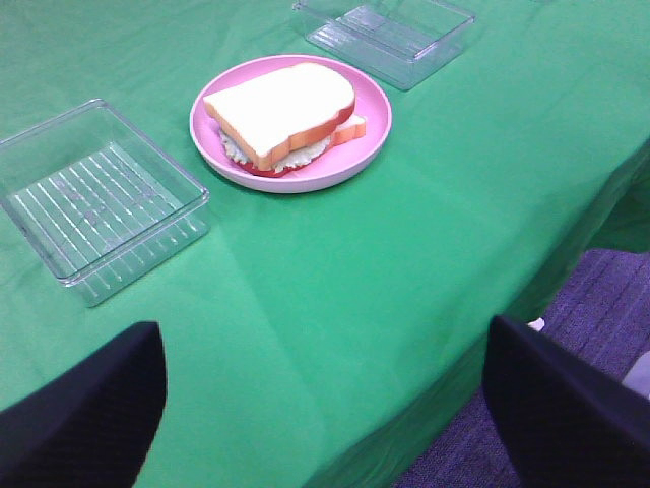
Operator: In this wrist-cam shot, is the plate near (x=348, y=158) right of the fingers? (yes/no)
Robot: yes
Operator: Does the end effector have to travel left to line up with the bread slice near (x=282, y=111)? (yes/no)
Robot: yes
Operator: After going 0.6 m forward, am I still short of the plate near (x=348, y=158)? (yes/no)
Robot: no
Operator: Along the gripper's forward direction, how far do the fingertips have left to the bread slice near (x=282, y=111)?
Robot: around 401 mm
